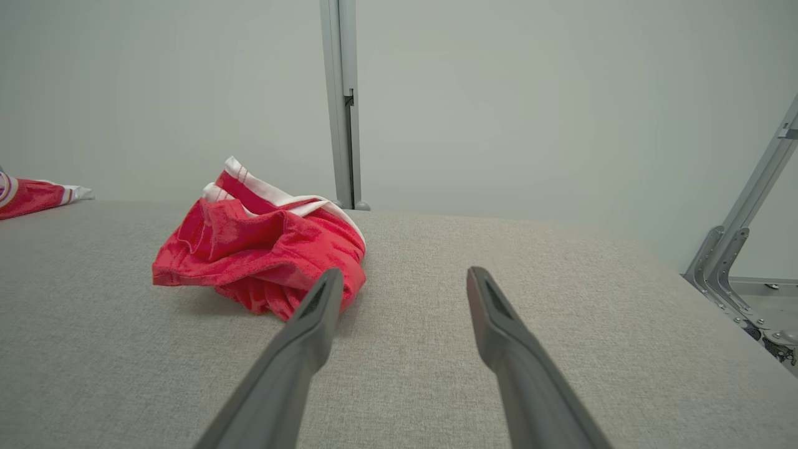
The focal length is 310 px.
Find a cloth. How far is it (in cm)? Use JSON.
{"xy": [259, 239], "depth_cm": 22.9}
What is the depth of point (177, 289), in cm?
27.4
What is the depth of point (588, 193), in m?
0.760
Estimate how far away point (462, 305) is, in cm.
27.6
